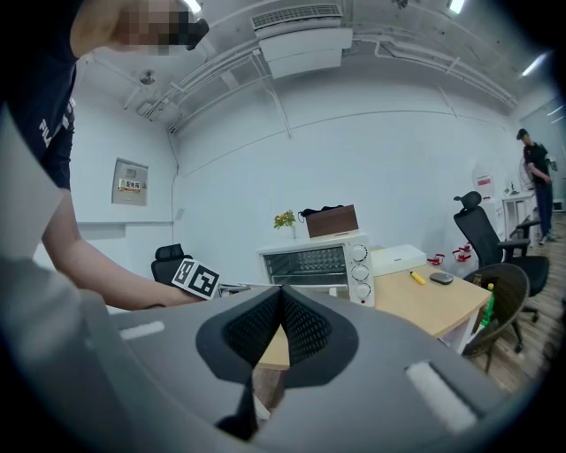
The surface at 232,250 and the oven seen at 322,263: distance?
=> 114.3 cm
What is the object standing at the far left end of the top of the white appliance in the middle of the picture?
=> It is a small plant with orange or red flowers and green leaves in a white pot.
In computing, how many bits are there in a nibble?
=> Four bits
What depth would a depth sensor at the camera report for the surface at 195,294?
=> 21.6 cm
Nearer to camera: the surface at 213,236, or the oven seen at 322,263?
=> the oven seen at 322,263
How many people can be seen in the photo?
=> There are two people in the photo.
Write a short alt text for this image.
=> A wide-angle gripper view of a white-walled room with a toaster oven on a wooden table, office chairs and people nearby.
